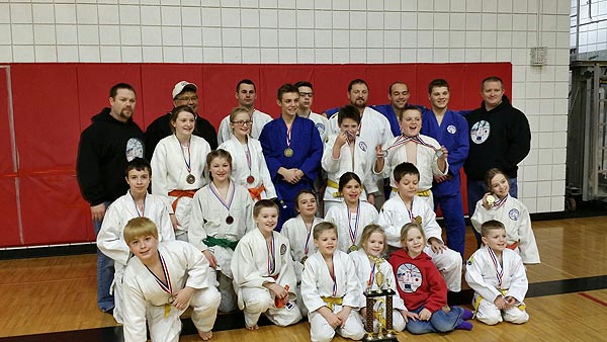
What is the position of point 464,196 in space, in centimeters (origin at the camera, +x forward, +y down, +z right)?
(699, 35, 216)

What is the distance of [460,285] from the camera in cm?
445

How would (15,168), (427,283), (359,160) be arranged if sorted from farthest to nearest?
(15,168), (359,160), (427,283)

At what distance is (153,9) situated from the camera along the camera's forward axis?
5.99m

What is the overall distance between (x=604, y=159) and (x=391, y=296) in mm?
5889

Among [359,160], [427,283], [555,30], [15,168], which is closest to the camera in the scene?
[427,283]

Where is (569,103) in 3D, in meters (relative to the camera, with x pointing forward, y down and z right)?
(7.81, -1.01, 3.97)

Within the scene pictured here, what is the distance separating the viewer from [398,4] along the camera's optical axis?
6.66 m

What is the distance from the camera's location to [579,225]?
6973 mm

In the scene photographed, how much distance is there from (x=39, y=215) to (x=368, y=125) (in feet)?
12.6

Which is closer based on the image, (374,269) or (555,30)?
(374,269)

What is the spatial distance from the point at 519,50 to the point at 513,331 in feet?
15.2

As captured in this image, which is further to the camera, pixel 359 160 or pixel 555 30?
pixel 555 30

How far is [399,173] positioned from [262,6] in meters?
3.11

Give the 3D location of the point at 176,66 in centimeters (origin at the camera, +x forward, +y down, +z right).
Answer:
(605, -121, -147)

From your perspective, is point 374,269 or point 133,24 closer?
point 374,269

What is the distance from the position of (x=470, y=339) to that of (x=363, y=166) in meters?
1.70

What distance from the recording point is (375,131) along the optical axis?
4801 millimetres

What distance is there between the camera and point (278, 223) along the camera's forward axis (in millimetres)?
4742

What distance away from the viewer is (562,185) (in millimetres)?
7465

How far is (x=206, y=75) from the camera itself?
6.14m

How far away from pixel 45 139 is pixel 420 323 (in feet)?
14.8

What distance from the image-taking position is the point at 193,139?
4.29 m
